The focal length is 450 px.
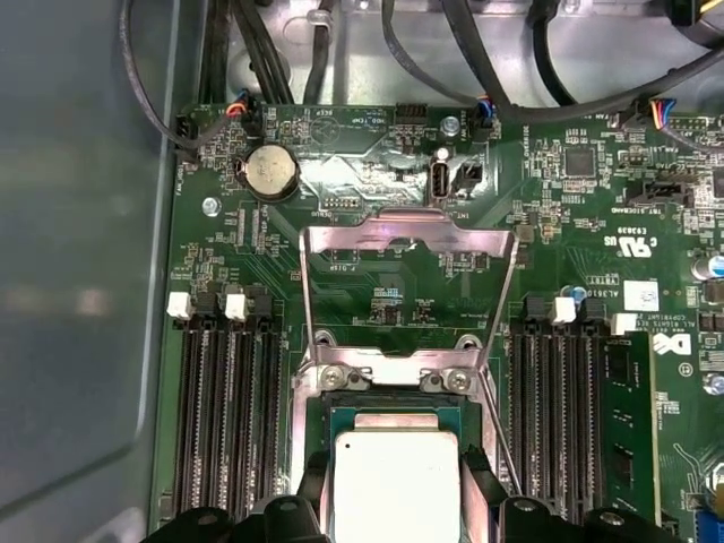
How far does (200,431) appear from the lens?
16.7 cm

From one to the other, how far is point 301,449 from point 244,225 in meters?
0.09

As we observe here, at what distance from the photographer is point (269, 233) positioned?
177 millimetres

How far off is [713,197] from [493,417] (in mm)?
123

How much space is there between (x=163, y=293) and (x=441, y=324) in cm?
10.9

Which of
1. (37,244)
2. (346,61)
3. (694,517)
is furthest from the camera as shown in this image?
(346,61)

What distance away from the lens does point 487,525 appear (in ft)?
0.39

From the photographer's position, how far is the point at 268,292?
0.17 metres

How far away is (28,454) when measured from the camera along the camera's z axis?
4.35 inches

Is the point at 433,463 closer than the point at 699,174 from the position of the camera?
Yes

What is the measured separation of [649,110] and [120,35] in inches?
7.29

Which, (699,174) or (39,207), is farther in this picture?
(699,174)

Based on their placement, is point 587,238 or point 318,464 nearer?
point 318,464

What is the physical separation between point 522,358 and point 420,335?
39 mm

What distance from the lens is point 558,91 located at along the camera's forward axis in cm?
18.4

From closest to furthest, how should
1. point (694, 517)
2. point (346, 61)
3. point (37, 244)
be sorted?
point (37, 244)
point (694, 517)
point (346, 61)

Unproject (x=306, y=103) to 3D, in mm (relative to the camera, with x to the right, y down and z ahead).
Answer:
(-24, -77, 196)

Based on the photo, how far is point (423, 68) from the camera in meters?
0.20

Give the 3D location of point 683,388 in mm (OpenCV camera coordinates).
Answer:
(122, 42, 167)

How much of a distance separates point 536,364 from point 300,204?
4.30 inches

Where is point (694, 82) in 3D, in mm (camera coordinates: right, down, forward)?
(144, -85, 192)

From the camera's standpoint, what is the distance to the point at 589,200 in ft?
0.58

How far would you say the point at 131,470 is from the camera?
157mm
